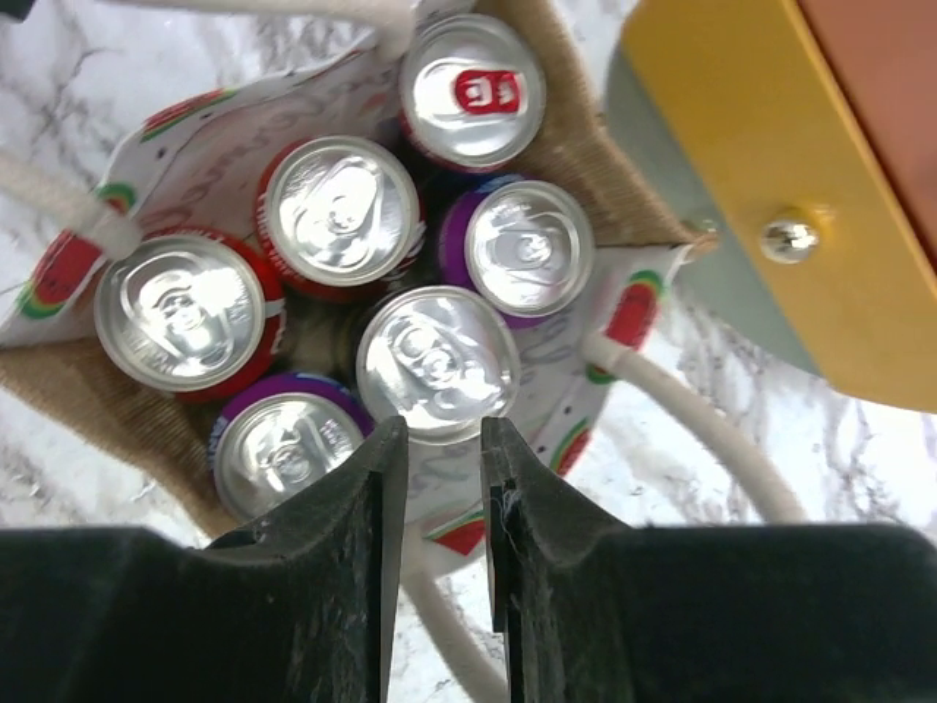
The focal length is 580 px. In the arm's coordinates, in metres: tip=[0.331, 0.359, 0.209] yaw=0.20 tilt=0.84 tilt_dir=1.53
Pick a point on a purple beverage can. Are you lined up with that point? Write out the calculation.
Purple beverage can: pixel (516, 245)
Where the gripper would land, going straight down: (413, 400)
Offset right in the picture: about 0.047 m
Offset up in the picture: about 0.056 m
Picture right, in the arm's axes = (cos(yaw), sin(yaw)) = (cos(0.20), sin(0.20)) = (0.980, 0.199)
Picture up, in the arm's axes = (-sin(yaw), cos(yaw)) = (-0.199, 0.980)
Move = offset right * picture right + offset up * picture up = 0.047 * (0.980, 0.199) + 0.056 * (-0.199, 0.980) = (0.035, 0.064) m
New position = tip + move = (0.331, 0.359) + (0.035, 0.064) = (0.366, 0.423) m
Length of the move = sqrt(0.035^2 + 0.064^2) = 0.073 m
Lined up (within 0.02 m)? 0.073 >= 0.02, so no
